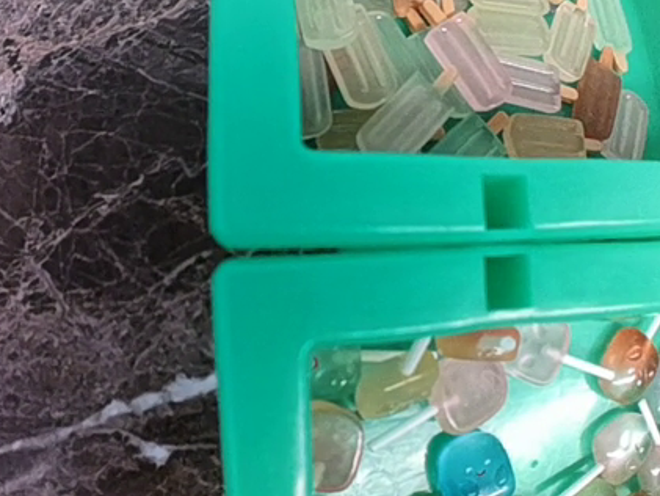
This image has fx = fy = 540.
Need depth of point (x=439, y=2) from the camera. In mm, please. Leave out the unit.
142
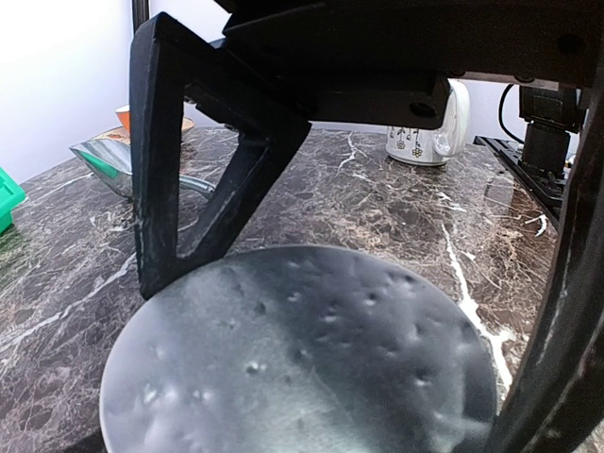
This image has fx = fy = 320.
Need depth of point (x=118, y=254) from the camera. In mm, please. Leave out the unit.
215
